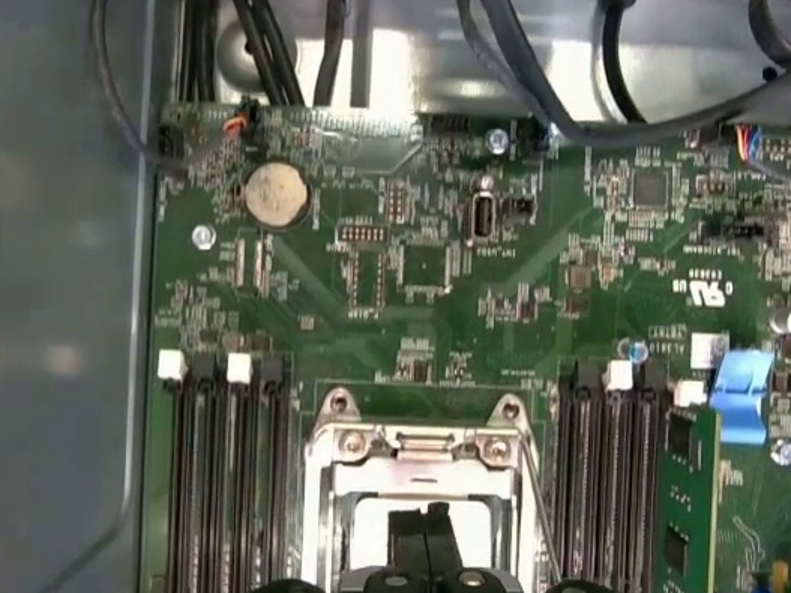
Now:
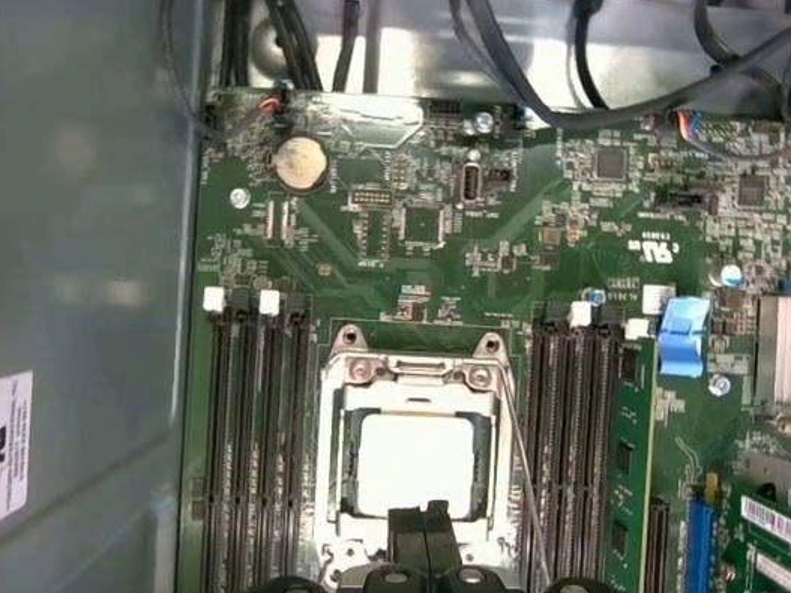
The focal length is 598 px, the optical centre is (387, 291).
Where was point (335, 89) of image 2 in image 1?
[318, 103]
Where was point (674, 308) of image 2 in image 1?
[731, 363]
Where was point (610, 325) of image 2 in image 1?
[655, 387]
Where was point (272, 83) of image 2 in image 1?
[240, 98]
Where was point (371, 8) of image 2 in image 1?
[359, 6]
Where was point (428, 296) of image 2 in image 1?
[432, 352]
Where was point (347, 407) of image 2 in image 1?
[337, 490]
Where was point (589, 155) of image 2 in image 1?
[623, 178]
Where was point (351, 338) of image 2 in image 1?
[341, 404]
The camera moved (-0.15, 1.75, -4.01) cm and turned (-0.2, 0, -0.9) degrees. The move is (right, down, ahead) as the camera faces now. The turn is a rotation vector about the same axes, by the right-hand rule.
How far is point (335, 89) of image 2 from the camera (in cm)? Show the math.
Same point in image 1: (318, 103)
Lens distortion: small
With the camera's turn undone = (318, 103) rotated by (0.2, 0, 0.9) degrees = (321, 100)
Shift in x = 321 - 335 = -14 px
Pixels from centre = 321 - 387 = -66 px
Depth = (focal length · move right - pixels from centre · move ahead) / shift = (598 · (-0.15) - (-66) · (-4.01)) / (-14) = (-89.7 - 264.66) / (-14) = -354.36 / (-14) = 25.3 cm
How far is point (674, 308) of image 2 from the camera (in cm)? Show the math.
Same point in image 1: (731, 363)
Lens distortion: small
With the camera's turn undone = (731, 363) rotated by (0.2, 0, 0.9) degrees = (730, 366)
Shift in y = 366 - 308 = 58 px
Pixels from centre = 366 - 291 = 75 px
Depth = (focal length · move down - pixels from centre · move ahead) / shift = (598 · 1.75 - 75 · (-4.01)) / 58 = (1046.5 - (-300.75)) / 58 = 1347.25 / 58 = 23.2 cm
